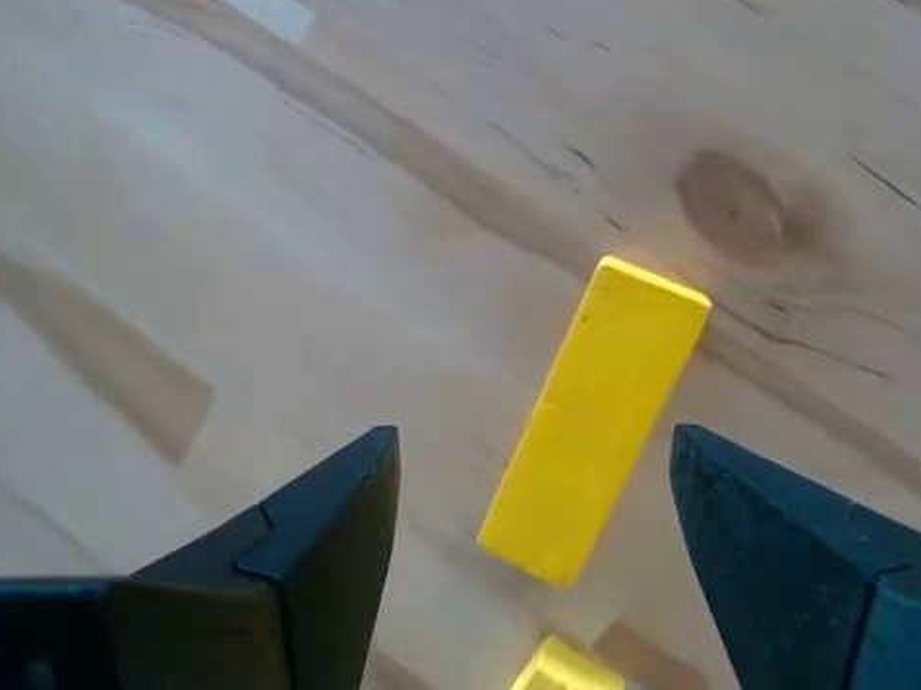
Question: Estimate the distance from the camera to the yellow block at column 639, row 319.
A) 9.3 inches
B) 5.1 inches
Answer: B

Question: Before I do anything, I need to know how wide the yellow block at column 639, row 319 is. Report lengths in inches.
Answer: 1.0 inches

